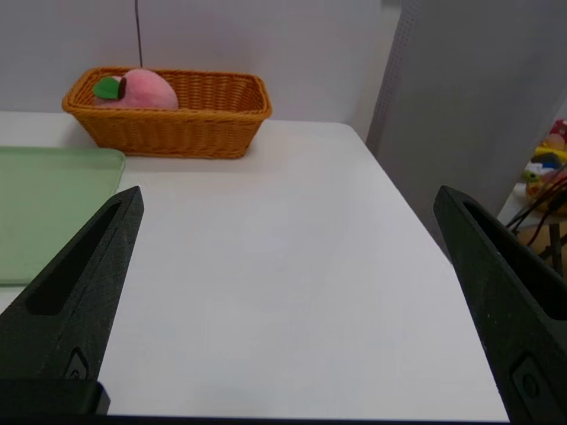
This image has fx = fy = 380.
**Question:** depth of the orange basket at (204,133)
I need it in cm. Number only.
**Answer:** 54.7

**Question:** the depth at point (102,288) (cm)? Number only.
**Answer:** 8.2

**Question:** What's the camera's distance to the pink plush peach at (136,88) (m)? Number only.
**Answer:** 0.506

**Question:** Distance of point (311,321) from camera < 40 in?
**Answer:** yep

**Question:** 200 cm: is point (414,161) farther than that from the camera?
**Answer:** nope

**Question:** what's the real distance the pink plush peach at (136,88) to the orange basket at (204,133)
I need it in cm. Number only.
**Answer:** 10.9

